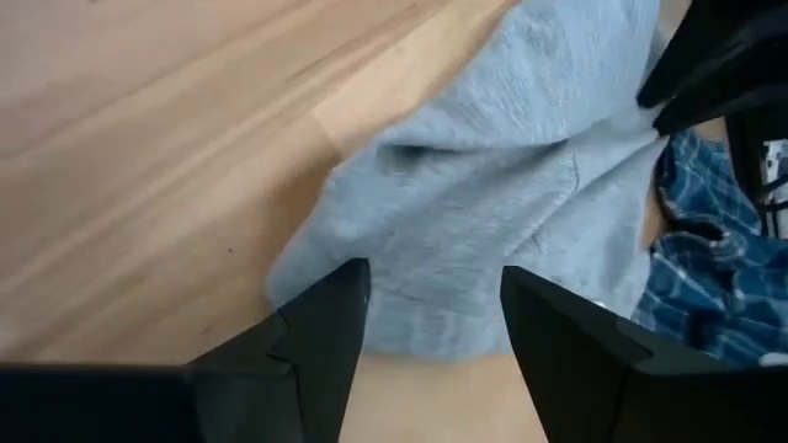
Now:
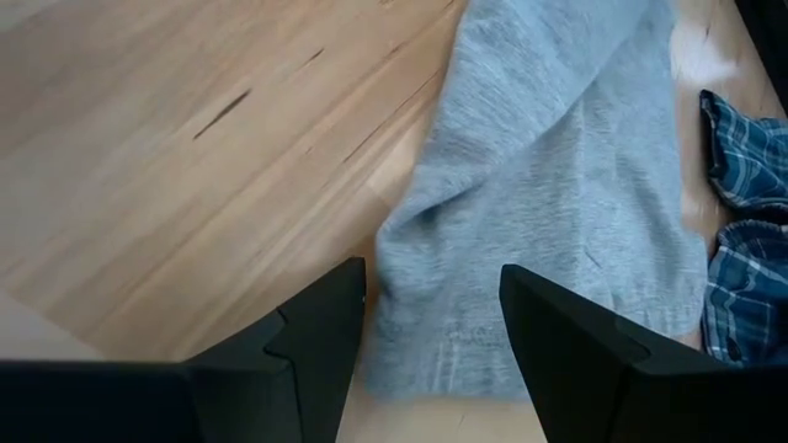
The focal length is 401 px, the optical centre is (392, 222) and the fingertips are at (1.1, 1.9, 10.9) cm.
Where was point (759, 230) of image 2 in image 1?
[690, 243]
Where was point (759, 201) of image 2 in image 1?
[695, 215]
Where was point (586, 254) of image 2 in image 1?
[543, 236]
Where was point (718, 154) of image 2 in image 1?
[669, 163]
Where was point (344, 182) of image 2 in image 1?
[287, 101]
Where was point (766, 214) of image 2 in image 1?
[699, 228]
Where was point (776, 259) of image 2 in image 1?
[699, 271]
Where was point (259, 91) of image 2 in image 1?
out of view
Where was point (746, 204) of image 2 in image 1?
[684, 217]
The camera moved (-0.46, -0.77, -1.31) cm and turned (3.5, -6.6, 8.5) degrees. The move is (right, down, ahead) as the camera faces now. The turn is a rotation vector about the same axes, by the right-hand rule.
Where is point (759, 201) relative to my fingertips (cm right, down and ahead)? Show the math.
Same point in image 1: (695, 215)
Lens distortion: small
Without the rotation = (695, 215) rotated by (-3.5, 6.6, -8.5) degrees = (771, 187)
Parallax in y = 187 - 201 = -14 px
Pixels from centre = 187 - 222 = -35 px
Depth = (focal length * move down - pixels from centre * move ahead) / parallax = (401 * (-0.77) - (-35) * (-1.31)) / (-14) = (-308.77 - 45.85) / (-14) = -354.62 / (-14) = 25.3 cm
Right of the camera ~ 23.4 cm
Down from the camera ~ -1.3 cm
Offset = (right, down, depth) - fingertips = (23.4, -1.3, 25.3) - (1.1, 1.9, 10.9) = (22.3, -3.2, 14.4) cm
Between the fingers? no
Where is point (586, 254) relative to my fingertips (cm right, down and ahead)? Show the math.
Same point in image 1: (543, 236)
Lens distortion: small
Without the rotation = (543, 236) rotated by (-3.5, 6.6, -8.5) degrees = (601, 235)
Parallax in y = 235 - 254 = -19 px
Pixels from centre = 235 - 222 = 13 px
Depth = (focal length * move down - pixels from centre * move ahead) / parallax = (401 * (-0.77) - 13 * (-1.31)) / (-19) = (-308.77 - (-17.03)) / (-19) = -291.74 / (-19) = 15.4 cm
Right of the camera = (x - centre x) * depth / focal length = (586 - 392) * 15.4 / 401 = 7.5 cm
Down from the camera = (y - centre y) * depth / focal length = (254 - 222) * 15.4 / 401 = 1.2 cm
Offset = (right, down, depth) - fingertips = (7.5, 1.2, 15.4) - (1.1, 1.9, 10.9) = (6.4, -0.7, 4.5) cm
Between the fingers? no
